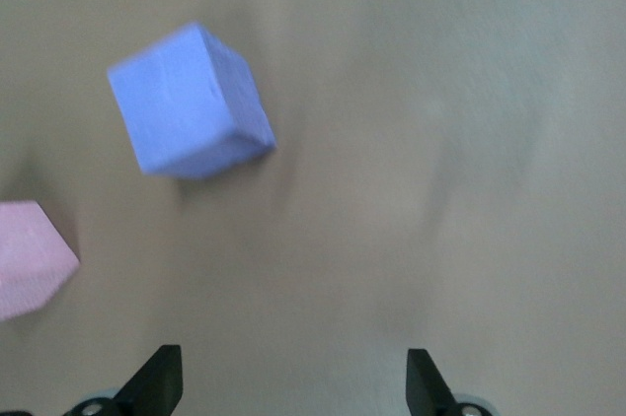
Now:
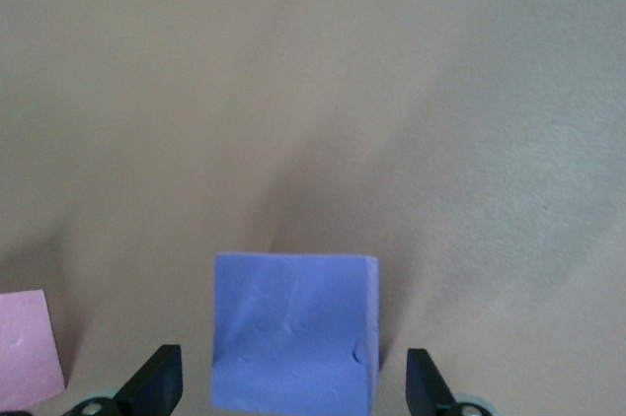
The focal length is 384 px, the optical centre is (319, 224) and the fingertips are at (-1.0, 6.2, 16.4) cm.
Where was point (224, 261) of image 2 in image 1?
[116, 76]
